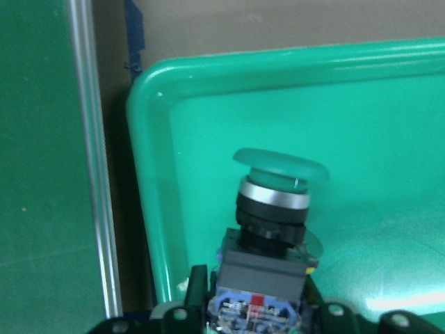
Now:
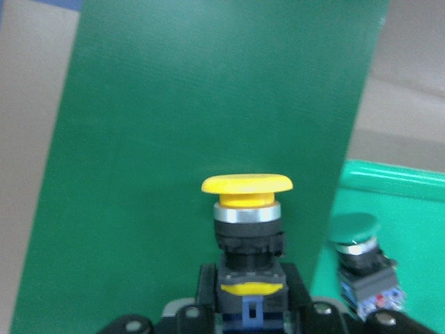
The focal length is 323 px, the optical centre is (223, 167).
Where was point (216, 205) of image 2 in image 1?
moved
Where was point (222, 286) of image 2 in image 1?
moved
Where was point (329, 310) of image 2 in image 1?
on the gripper
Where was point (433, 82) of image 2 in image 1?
out of view
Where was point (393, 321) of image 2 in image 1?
on the gripper
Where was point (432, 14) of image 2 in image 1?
out of view
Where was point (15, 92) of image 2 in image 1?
out of view
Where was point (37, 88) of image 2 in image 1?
out of view
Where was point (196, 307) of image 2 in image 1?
on the gripper
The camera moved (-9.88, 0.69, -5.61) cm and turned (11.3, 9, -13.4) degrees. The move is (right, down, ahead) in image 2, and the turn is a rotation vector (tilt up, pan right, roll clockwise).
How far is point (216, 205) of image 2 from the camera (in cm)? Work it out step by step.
Same point in image 1: it moved, so can't triangulate
Depth: about 14.0 cm
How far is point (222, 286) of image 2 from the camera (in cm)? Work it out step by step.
Same point in image 1: it moved, so can't triangulate
Depth: about 12.7 cm
